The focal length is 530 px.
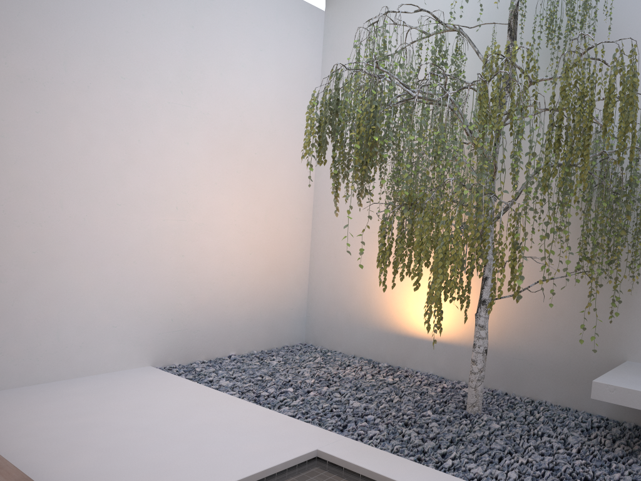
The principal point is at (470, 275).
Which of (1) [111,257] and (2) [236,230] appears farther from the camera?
(2) [236,230]

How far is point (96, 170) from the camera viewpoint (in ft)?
11.8

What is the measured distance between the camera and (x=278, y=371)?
14.0 feet

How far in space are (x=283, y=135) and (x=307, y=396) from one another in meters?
2.48

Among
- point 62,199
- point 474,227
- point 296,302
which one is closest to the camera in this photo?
point 474,227

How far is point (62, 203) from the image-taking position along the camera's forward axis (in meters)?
3.45

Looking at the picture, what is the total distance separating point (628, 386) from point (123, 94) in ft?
12.8

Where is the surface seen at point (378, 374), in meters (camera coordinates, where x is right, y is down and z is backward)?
(-0.73, 0.82, -4.37)

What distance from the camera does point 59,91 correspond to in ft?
11.1

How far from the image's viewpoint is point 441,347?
438 cm

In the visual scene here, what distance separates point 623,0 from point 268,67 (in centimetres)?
299

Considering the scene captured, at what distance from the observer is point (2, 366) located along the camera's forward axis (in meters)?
3.28

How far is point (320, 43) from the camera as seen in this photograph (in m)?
5.05

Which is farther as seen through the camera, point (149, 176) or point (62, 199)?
point (149, 176)

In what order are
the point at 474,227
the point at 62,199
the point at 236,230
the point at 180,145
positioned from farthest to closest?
the point at 236,230
the point at 180,145
the point at 62,199
the point at 474,227

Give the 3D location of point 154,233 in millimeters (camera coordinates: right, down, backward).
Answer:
(-2369, -322, -3964)

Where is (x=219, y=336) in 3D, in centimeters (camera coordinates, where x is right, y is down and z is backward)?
(-212, 52, -450)

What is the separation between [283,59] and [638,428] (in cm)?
428

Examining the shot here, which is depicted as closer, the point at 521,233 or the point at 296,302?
the point at 521,233

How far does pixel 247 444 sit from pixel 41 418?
1.22 m

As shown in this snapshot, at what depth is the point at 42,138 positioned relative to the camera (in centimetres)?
333

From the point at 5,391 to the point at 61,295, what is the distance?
25.5 inches

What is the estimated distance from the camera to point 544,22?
3.82m
